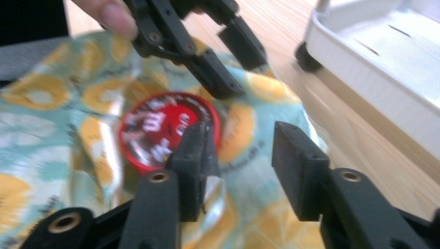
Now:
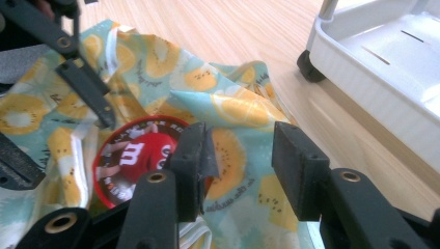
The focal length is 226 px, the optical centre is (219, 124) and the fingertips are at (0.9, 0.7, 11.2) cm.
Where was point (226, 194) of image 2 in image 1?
[238, 155]
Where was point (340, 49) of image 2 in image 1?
[338, 40]
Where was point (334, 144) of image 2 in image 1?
[330, 127]
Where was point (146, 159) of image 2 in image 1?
[167, 126]
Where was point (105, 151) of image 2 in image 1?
[129, 121]
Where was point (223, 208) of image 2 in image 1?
[238, 168]
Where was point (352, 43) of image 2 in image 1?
[346, 35]
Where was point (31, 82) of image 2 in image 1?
[54, 64]
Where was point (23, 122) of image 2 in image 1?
[45, 100]
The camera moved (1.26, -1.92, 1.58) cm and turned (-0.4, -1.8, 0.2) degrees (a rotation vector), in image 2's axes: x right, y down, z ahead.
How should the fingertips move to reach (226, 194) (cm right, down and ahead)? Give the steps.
Same point in image 1: (238, 155)
Lens distortion: small
Without the rotation = (238, 155) rotated by (0.4, 1.8, -0.2) degrees = (245, 153)
Disparity in y = 153 - 194 = -41 px
Pixels from centre = 153 - 124 = 29 px
Depth = (focal length * move down - pixels from centre * move ahead) / disparity = (226 * (-1.92) - 29 * 1.58) / (-41) = (-433.92 - 45.82) / (-41) = -479.74 / (-41) = 11.7 cm
Right of the camera = (x - centre x) * depth / focal length = (226 - 219) * 11.7 / 226 = 0.4 cm
Down from the camera = (y - centre y) * depth / focal length = (194 - 124) * 11.7 / 226 = 3.6 cm
Offset = (right, down, depth) - fingertips = (0.4, 3.6, 11.7) - (0.9, 0.7, 11.2) = (-0.5, 2.9, 0.5) cm
Is that point where the fingertips would close? no
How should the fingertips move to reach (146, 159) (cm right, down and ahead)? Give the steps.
Same point in image 1: (167, 126)
Lens distortion: small
Without the rotation = (167, 126) rotated by (0.4, 1.8, -0.2) degrees = (174, 125)
Disparity in y = 125 - 159 = -34 px
Pixels from centre = 125 - 124 = 1 px
Depth = (focal length * move down - pixels from centre * move ahead) / disparity = (226 * (-1.92) - 1 * 1.58) / (-34) = (-433.92 - 1.58) / (-34) = -435.5 / (-34) = 12.8 cm
Right of the camera = (x - centre x) * depth / focal length = (146 - 219) * 12.8 / 226 = -4.1 cm
Down from the camera = (y - centre y) * depth / focal length = (159 - 124) * 12.8 / 226 = 2.0 cm
Offset = (right, down, depth) - fingertips = (-4.1, 2.0, 12.8) - (0.9, 0.7, 11.2) = (-5.0, 1.3, 1.6) cm
Is that point where the fingertips would close? no
